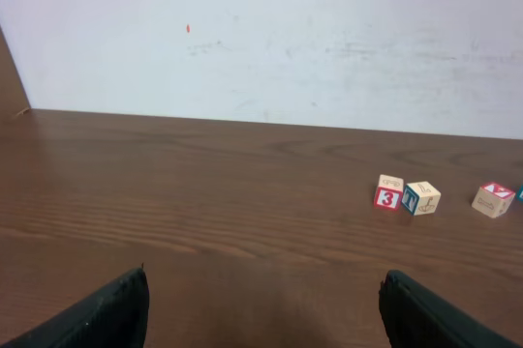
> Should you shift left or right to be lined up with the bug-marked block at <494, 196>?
right
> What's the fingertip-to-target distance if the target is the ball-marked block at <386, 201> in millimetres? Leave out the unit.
344
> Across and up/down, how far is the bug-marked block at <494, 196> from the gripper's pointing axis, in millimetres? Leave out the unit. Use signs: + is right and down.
[281, 120]
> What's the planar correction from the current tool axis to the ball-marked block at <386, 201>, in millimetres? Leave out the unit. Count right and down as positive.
[156, 135]
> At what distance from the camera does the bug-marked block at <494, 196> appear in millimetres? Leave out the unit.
382
